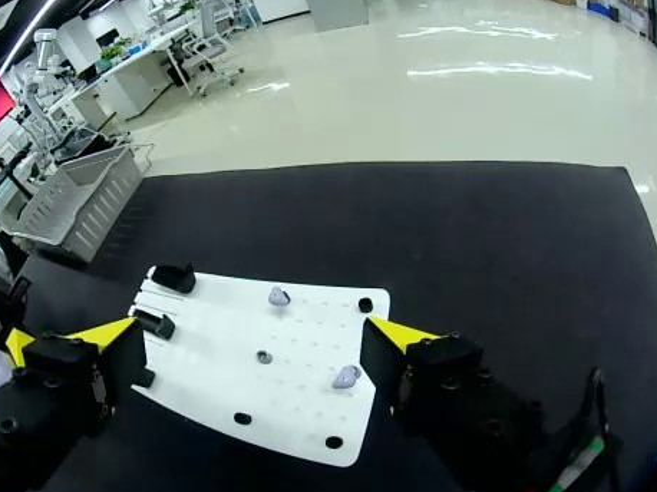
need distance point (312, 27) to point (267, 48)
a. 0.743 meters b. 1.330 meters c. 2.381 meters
a.
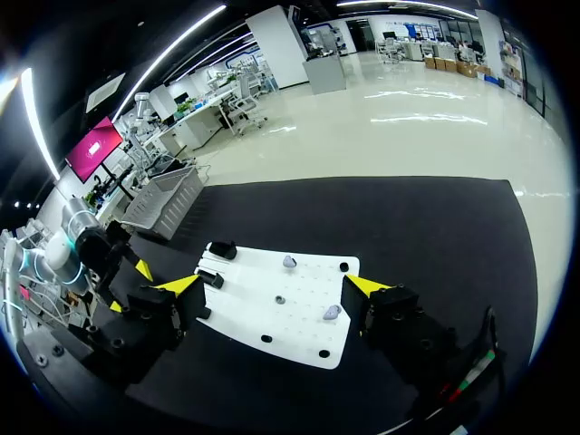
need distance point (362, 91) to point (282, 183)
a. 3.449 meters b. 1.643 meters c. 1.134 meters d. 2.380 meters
a.
